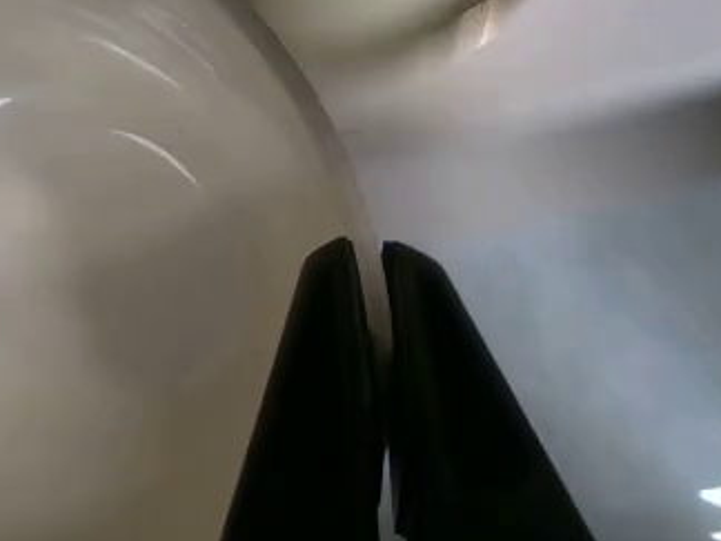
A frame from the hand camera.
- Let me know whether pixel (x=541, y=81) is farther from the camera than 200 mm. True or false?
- True
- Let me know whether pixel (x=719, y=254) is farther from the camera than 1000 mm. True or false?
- False
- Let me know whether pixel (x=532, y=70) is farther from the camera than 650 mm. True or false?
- False
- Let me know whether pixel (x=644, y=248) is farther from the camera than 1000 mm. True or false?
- False
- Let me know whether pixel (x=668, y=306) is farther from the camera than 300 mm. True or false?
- True
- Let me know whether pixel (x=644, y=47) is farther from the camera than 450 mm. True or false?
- False
